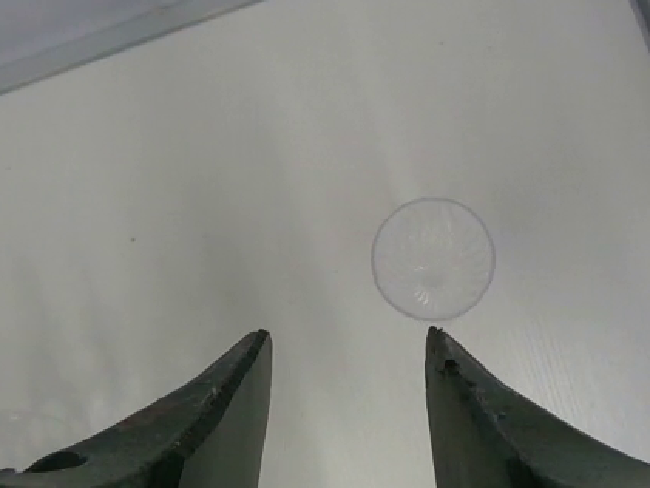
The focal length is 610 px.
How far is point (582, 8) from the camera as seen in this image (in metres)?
0.473

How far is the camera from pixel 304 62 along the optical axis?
1.666ft

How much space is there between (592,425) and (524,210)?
167 mm

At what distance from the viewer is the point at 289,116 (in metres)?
0.503

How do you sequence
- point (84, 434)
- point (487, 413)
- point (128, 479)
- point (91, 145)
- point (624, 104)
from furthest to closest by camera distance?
point (91, 145) > point (84, 434) > point (624, 104) > point (487, 413) > point (128, 479)

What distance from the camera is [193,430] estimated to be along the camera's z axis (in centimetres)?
8.6

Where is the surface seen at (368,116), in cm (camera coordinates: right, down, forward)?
(3.5, -10.3, 49.1)

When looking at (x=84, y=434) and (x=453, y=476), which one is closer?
(x=453, y=476)

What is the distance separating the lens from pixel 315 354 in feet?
1.547

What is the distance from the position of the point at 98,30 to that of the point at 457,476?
54.5 centimetres

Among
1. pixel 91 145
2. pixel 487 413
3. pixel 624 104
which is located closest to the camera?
pixel 487 413

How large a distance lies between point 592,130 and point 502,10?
12.2cm

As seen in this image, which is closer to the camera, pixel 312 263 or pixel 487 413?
pixel 487 413

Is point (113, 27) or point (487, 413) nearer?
point (487, 413)

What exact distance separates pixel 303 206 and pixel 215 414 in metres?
0.402

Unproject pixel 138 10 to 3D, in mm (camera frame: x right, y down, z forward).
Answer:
(-160, -201, 533)

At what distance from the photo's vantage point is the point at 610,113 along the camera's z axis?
45.7 cm

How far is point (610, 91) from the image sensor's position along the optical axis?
45.9 centimetres

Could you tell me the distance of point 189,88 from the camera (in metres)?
0.523

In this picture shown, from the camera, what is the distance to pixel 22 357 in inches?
20.27

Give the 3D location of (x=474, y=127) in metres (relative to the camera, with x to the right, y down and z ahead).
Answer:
(0.119, -0.092, 0.475)

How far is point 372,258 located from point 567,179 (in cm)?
16.2

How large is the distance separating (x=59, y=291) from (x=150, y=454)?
0.484 meters
